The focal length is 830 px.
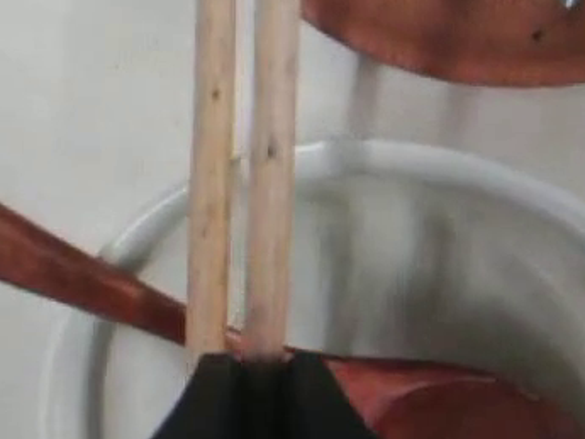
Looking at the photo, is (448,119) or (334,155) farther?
(448,119)

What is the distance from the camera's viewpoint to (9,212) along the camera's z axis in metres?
0.142

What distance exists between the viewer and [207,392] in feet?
0.334

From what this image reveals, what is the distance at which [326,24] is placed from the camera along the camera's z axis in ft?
0.544

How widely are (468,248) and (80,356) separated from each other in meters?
0.084

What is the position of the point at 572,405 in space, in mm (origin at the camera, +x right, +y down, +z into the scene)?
(59, 40, 183)

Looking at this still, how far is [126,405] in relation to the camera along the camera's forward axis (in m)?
0.178

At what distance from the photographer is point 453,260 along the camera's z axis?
0.603 feet

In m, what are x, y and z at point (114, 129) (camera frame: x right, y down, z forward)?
(-0.045, -0.022, 0.206)

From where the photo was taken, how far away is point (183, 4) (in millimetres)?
193

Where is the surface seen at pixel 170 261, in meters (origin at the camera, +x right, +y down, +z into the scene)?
(-0.022, 0.008, 0.153)

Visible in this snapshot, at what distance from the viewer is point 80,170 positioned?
212 mm

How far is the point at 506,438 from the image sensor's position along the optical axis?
0.553ft

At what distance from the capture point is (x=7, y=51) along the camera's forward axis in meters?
0.208

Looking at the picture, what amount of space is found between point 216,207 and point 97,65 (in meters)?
0.086

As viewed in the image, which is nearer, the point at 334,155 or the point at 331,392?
the point at 331,392

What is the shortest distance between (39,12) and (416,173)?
117 millimetres

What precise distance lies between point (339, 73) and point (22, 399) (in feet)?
0.427

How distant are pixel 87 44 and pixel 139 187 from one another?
0.037m

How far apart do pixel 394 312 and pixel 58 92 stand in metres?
0.099

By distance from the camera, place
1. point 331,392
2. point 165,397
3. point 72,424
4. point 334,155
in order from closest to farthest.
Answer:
point 331,392 < point 334,155 < point 72,424 < point 165,397

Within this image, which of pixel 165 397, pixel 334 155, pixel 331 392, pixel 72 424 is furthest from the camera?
pixel 165 397
